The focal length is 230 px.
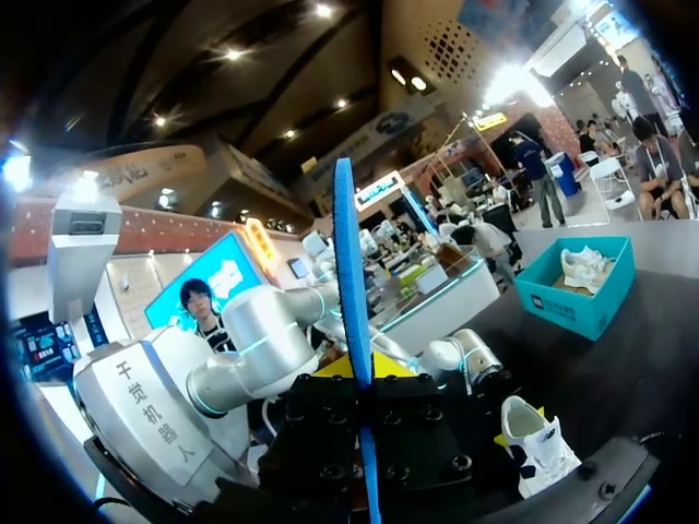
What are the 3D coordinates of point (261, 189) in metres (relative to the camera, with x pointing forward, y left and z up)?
(5.017, 2.555, 1.947)

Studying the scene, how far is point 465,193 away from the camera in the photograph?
18.910 ft

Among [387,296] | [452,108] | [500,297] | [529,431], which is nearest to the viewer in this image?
[529,431]

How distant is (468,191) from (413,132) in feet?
7.818

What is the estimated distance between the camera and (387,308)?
175.6cm

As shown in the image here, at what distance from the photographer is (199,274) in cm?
125.3

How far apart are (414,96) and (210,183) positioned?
5.831 metres

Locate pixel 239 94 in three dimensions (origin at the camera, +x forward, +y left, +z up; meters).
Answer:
(3.000, 2.446, 3.389)

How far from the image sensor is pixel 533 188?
2.713 meters

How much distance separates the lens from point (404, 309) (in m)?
1.496

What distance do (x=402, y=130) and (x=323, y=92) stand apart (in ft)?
8.257

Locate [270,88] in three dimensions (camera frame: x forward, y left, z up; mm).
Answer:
(3378, 1973, 3726)

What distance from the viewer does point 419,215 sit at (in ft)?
9.195

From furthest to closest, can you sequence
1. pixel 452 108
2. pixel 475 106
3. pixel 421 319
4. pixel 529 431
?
pixel 452 108, pixel 475 106, pixel 421 319, pixel 529 431

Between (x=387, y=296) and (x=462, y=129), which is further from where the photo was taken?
(x=462, y=129)

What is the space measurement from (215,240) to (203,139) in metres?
2.250

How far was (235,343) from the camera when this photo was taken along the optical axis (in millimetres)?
335

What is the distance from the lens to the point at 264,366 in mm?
323

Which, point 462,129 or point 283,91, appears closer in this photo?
point 283,91

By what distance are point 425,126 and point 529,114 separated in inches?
124.87

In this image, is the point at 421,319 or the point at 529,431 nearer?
the point at 529,431

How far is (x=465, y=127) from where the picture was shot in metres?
5.148

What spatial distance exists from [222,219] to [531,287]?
522.1cm
